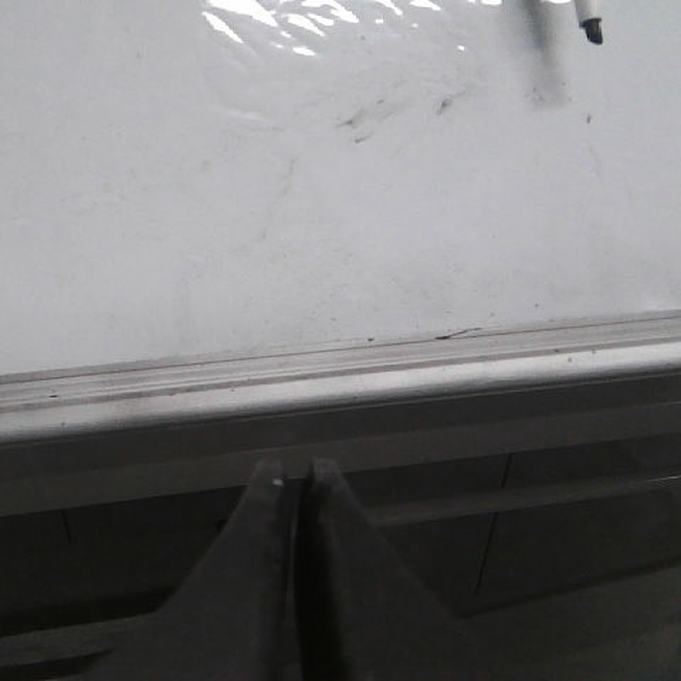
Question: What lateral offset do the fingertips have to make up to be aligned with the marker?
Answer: I need to move sideways to line up with the marker, and the move is 3.9 inches to the right.

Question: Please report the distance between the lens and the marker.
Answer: The camera depth at the marker is 9.1 inches.

